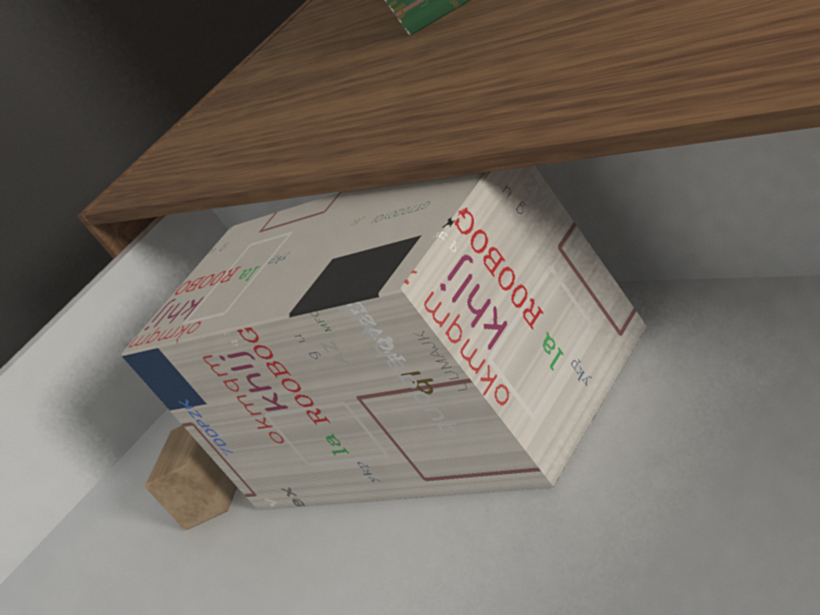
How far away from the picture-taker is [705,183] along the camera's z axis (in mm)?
402

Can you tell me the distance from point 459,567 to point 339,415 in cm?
5.8

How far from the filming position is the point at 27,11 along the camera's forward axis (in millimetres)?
787

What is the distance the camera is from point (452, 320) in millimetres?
379

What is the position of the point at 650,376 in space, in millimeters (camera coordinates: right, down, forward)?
(66, 19, 410)

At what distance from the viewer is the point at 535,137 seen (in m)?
0.371

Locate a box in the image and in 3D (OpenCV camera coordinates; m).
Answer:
(394, 343), at (-0.004, 0.009, 0.386)

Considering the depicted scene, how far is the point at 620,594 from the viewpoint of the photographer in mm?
345

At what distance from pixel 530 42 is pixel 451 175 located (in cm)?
5.7

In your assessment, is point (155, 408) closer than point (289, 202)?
No

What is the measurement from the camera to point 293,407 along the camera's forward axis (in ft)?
1.423

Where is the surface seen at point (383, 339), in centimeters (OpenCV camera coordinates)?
(-0.7, 0.8, 38.7)

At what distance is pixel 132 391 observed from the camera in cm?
60.7

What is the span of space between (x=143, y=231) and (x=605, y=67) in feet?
0.939

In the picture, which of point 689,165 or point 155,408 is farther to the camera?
point 155,408

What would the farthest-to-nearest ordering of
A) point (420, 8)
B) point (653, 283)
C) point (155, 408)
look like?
point (155, 408), point (420, 8), point (653, 283)

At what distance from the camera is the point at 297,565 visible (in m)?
0.447

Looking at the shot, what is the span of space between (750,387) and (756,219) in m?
0.049
